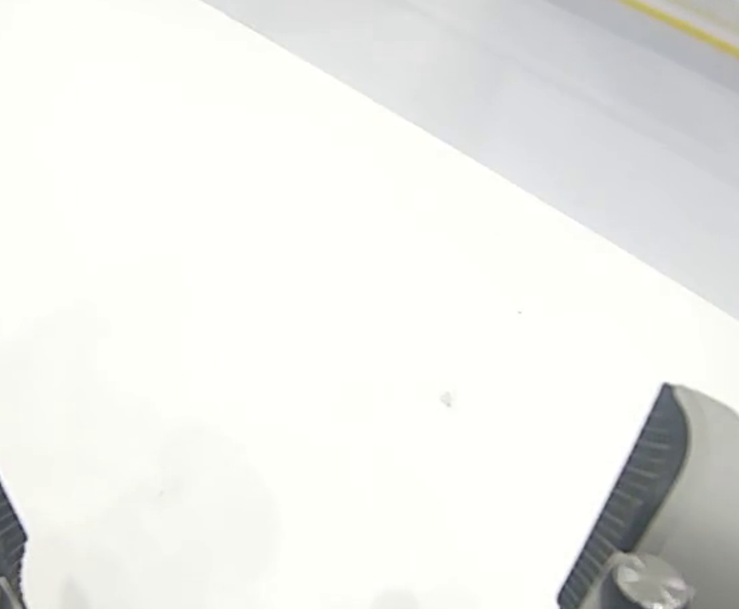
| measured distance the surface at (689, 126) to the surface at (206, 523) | 2.25 metres |
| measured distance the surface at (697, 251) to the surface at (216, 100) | 1.55 metres |
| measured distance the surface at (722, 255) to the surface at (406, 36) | 1.15 metres |
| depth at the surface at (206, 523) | 0.24 metres |
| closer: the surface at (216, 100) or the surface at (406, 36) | the surface at (216, 100) |
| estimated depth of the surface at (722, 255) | 1.71 metres |
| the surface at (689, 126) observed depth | 2.13 metres |
